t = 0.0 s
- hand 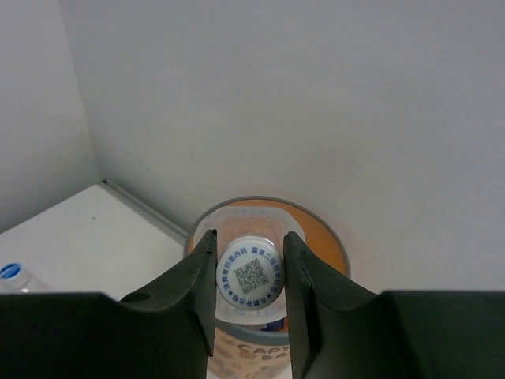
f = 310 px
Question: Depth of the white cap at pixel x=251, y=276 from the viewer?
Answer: The camera is 4.8 inches from the white cap at pixel x=251, y=276.

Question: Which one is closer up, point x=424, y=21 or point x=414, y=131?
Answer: Point x=424, y=21 is nearer.

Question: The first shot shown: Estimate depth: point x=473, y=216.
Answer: Around 16.1 inches.

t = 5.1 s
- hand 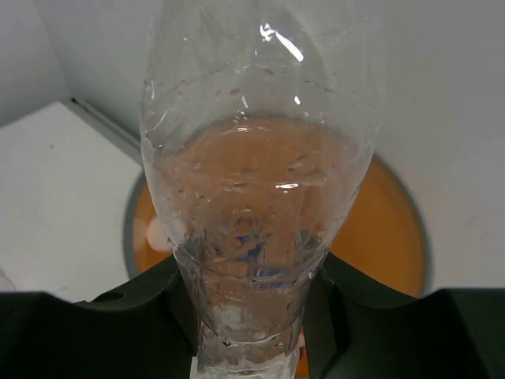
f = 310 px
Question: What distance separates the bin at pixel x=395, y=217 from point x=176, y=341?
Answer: ~9.8 inches

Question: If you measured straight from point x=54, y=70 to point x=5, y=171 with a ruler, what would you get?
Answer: About 11.7 inches apart.

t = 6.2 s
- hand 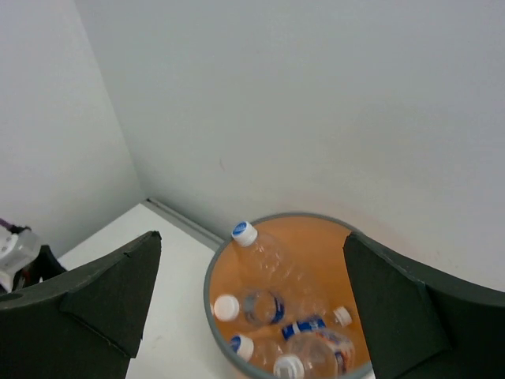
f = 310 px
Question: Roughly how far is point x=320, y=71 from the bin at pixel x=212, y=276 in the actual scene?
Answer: Around 11.9 inches, point to point.

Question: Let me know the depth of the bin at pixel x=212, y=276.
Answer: Maybe 15.6 inches.

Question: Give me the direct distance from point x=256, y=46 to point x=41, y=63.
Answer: Around 20.3 inches, point to point.

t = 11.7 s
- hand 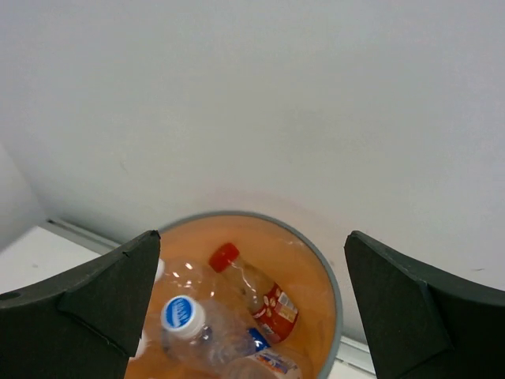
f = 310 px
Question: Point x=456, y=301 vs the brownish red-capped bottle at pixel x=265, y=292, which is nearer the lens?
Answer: Should be point x=456, y=301.

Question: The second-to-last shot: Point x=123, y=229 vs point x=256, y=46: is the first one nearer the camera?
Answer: No.

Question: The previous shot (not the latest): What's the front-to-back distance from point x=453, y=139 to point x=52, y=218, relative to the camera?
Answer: by 17.7 inches

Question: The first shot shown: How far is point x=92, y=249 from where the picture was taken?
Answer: It's 27.3 inches away.

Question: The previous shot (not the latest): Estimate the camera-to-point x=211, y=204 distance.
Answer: Roughly 30.2 inches.

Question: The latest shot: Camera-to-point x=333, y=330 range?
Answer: 11.0 inches from the camera.

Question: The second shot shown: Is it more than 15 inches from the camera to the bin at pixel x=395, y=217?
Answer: No.

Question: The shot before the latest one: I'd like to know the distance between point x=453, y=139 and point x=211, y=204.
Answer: Straight line: 21.4 inches.

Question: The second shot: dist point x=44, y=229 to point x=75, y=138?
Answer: 7.7 inches

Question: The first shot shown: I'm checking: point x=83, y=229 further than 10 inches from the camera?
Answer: Yes.

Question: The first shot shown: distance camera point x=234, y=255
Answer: About 4.3 inches.

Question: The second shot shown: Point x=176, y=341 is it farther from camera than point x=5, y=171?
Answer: No.

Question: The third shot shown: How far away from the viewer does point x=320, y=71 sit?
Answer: Maybe 16.1 inches.

